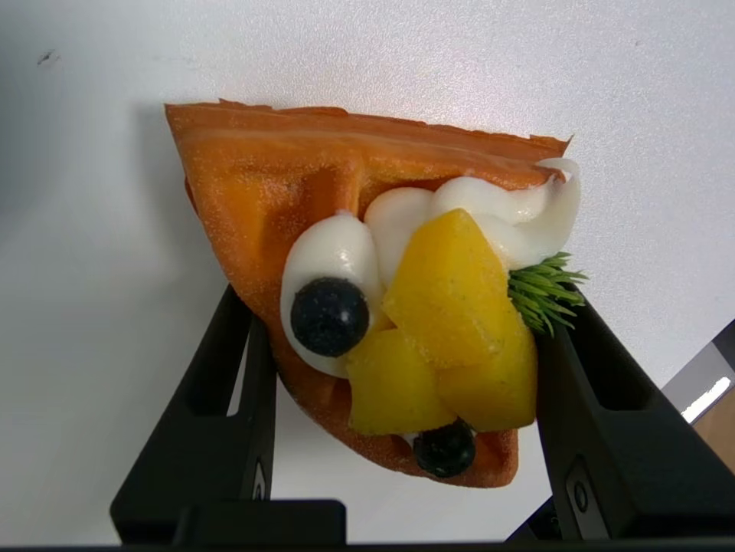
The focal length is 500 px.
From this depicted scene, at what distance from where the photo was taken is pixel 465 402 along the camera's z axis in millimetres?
93

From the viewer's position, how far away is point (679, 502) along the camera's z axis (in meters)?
0.071

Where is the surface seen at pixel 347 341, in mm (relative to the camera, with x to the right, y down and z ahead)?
(-4, 12, 88)

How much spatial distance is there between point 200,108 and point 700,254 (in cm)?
13.1

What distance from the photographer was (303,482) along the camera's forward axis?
0.450ft

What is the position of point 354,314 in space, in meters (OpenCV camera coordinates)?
(-0.002, 0.007, 0.088)

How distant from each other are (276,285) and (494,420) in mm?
50

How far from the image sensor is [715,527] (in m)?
0.070

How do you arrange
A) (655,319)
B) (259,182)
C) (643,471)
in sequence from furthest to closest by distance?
(655,319) → (259,182) → (643,471)

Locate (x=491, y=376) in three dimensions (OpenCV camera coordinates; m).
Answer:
(0.022, 0.018, 0.090)

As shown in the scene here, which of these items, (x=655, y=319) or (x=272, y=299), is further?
(x=655, y=319)

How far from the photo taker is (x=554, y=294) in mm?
102

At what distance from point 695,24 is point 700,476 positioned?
9.7cm

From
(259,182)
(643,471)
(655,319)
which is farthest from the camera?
(655,319)

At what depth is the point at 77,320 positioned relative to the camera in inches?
4.03

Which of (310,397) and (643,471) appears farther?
(310,397)

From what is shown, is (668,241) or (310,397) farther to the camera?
(668,241)

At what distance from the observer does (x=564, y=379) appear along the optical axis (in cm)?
9.2

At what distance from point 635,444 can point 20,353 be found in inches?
4.67

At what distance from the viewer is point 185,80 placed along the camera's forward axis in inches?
3.69

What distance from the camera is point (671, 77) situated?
0.382 ft

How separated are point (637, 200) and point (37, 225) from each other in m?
0.136

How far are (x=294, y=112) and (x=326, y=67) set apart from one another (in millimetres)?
11
